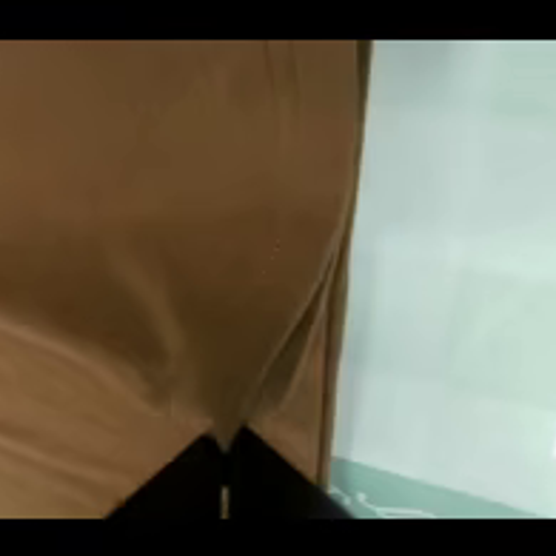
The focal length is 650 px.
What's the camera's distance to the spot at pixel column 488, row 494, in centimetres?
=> The spot at pixel column 488, row 494 sits about 23.6 cm away.
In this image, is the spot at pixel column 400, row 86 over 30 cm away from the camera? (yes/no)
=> No
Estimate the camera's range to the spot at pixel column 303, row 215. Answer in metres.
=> It's 0.204 m away.
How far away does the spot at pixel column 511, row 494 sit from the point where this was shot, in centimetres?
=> Its depth is about 23.3 cm.
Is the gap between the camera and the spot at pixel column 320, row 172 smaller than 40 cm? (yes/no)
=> Yes
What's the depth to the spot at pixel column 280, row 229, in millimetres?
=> About 207 mm.
